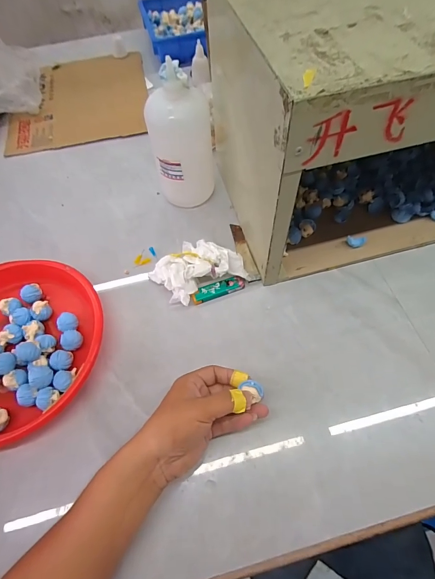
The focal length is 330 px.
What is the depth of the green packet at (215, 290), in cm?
49.1
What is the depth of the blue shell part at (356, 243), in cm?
50.2
